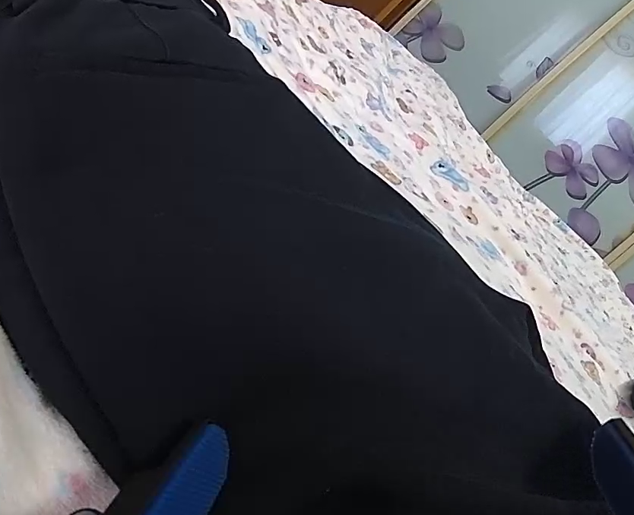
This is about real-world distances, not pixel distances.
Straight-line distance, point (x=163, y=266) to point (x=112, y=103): 6.9 centimeters.
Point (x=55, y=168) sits 12.5 centimeters from the camera.
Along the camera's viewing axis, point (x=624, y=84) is 170.1 centimeters out.
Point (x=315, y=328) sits 14.6 centimeters from the camera.
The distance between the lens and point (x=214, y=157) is 16.7 centimeters.
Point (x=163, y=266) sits 12.9 centimeters from the camera.
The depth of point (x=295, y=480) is 11.3 centimeters.
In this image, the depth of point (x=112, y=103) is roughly 15.2 centimeters.
